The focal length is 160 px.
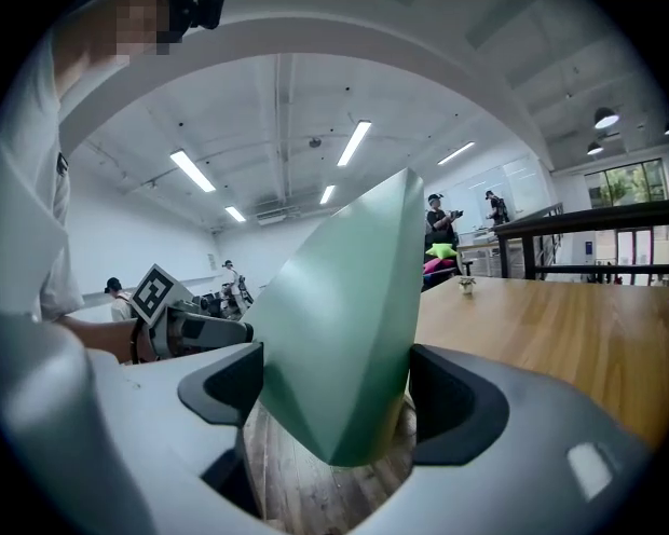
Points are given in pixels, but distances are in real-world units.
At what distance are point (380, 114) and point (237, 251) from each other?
5.44 m

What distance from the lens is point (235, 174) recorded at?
114.90 inches

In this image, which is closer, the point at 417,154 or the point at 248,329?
the point at 248,329

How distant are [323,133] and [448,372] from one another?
379.5cm

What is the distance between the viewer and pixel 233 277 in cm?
396.9

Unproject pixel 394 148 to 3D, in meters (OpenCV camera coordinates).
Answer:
(1.655, -3.321, 3.776)

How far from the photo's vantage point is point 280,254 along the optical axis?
17.317ft

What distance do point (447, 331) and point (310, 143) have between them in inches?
107.83

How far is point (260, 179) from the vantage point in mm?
3466

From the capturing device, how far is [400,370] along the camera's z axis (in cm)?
8.3

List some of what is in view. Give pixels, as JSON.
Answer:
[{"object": "board", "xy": [339, 328]}]

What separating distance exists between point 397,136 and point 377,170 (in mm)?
1672

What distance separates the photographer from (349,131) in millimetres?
2781

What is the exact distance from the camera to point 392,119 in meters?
2.62

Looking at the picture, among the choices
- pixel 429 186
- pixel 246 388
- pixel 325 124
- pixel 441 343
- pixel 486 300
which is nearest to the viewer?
pixel 246 388

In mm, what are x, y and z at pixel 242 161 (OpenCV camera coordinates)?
(-1826, -2081, 2633)

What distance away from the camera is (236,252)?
16.295 ft

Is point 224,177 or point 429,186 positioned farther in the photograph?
point 429,186
